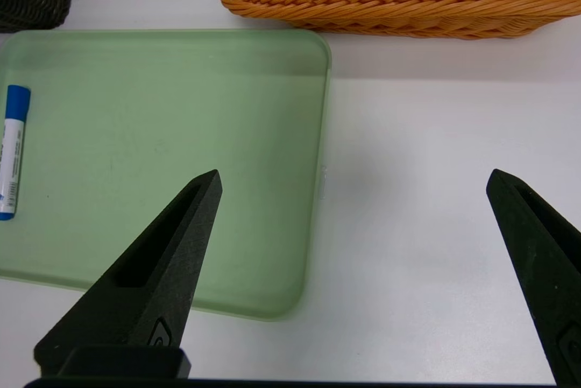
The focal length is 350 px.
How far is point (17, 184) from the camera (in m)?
0.370
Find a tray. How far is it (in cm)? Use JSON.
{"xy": [163, 105], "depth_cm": 35.7}
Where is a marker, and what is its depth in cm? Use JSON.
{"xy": [17, 92], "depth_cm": 37.3}
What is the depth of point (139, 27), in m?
0.378
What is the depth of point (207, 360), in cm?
31.3
